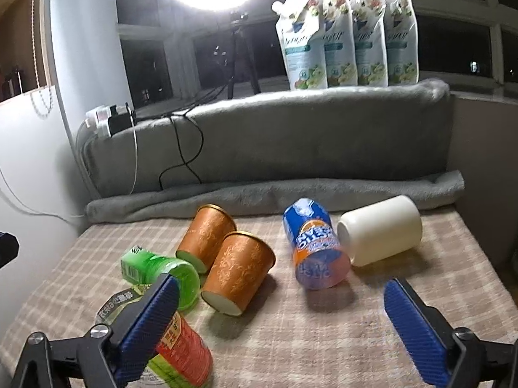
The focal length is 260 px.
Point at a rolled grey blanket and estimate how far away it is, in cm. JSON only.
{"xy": [278, 196], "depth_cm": 45.3}
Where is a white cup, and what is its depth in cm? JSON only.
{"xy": [379, 229], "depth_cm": 29.0}
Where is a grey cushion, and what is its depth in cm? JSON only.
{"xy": [278, 141], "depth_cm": 44.6}
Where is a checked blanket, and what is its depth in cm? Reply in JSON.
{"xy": [320, 360], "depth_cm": 21.6}
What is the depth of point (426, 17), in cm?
81.5
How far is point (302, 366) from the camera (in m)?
0.214
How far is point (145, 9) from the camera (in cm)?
79.9
